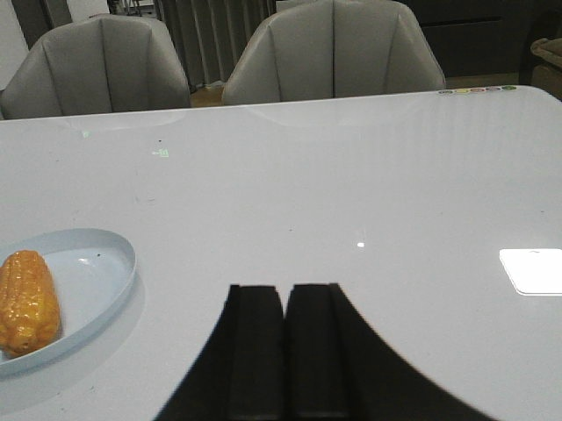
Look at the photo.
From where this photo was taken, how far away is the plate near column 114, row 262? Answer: About 43.8 centimetres.
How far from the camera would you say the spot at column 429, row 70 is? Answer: About 88.4 centimetres.
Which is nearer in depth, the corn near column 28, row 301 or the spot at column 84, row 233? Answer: The corn near column 28, row 301.
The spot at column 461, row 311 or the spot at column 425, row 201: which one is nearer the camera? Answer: The spot at column 461, row 311.
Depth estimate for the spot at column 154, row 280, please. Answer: About 40.7 centimetres.
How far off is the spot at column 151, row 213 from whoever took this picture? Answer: About 51.7 centimetres.
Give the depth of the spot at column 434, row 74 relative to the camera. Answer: About 88.0 centimetres.
